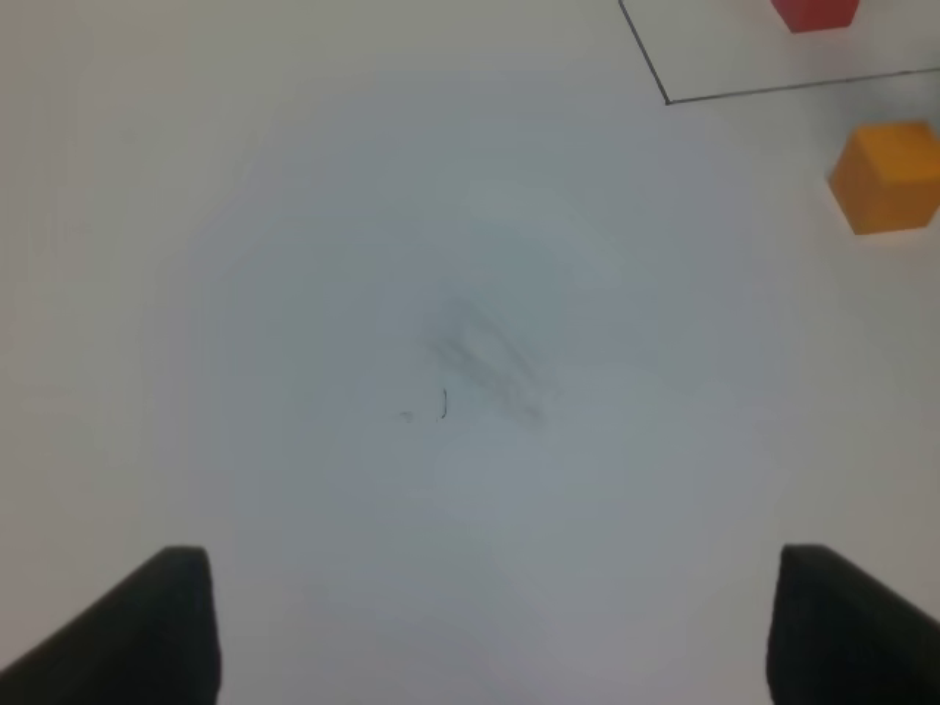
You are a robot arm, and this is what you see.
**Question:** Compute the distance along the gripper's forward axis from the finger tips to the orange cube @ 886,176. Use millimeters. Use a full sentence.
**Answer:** The along-axis distance from the fingertips to the orange cube @ 886,176 works out to 339 millimetres.

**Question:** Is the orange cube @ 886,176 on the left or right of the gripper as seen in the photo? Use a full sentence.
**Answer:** To grasp the orange cube @ 886,176, the jaws have to slide right.

